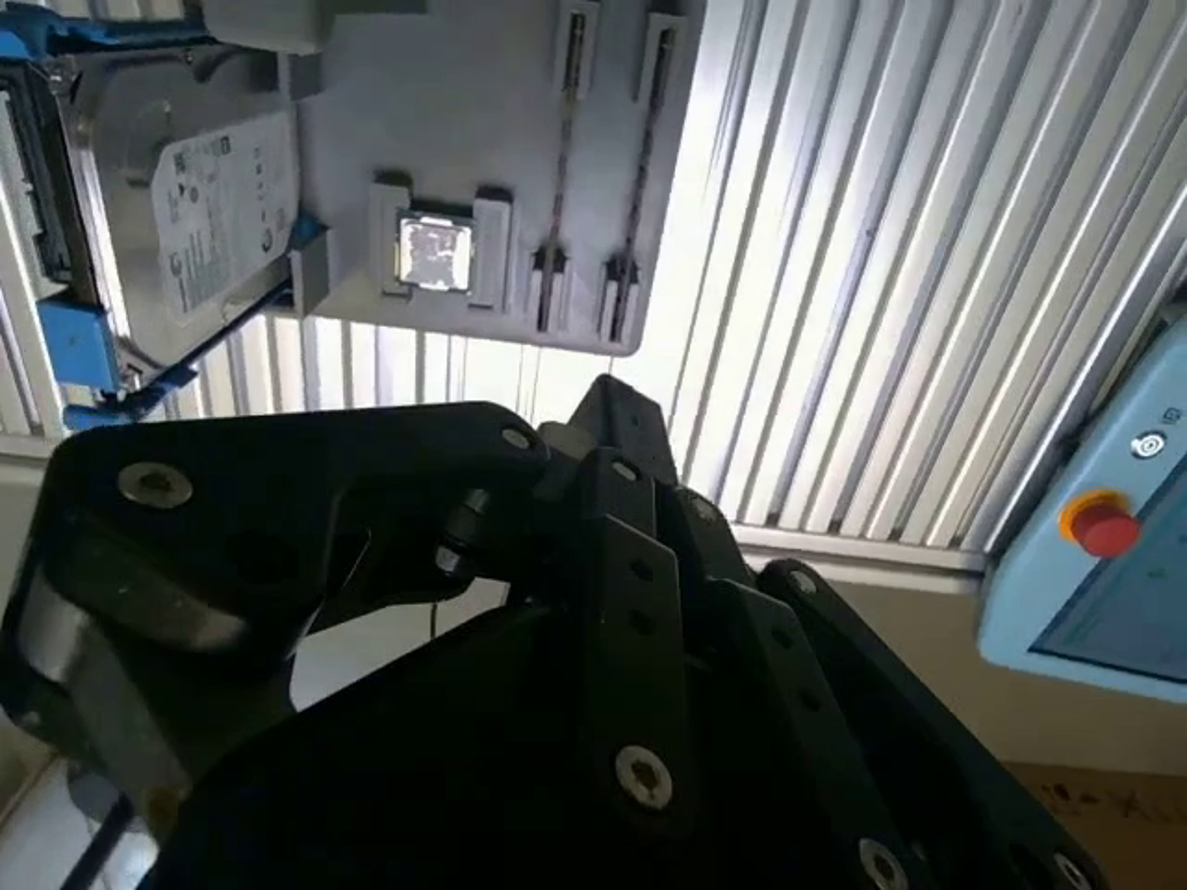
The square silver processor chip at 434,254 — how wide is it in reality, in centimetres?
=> 3.5
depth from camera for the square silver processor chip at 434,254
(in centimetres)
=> 34.5
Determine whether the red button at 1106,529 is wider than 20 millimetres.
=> Yes
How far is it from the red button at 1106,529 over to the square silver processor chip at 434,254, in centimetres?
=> 37.8
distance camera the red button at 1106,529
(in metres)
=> 0.390
